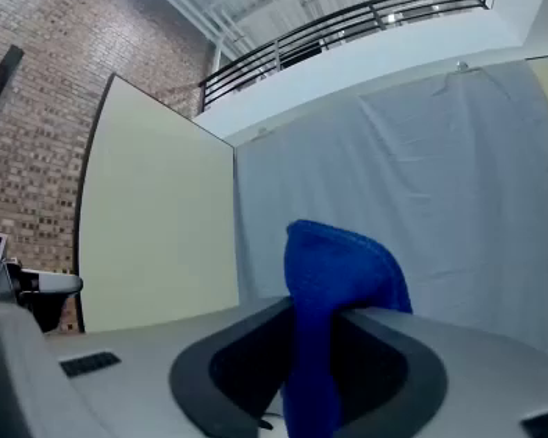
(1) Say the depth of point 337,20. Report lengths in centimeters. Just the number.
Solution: 213.7
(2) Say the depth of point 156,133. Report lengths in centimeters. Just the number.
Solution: 95.0
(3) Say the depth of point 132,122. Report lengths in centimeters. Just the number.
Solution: 83.9
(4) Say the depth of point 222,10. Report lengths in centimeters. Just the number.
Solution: 306.7
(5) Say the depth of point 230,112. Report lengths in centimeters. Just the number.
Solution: 239.1
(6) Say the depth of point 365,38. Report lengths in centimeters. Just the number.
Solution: 162.6
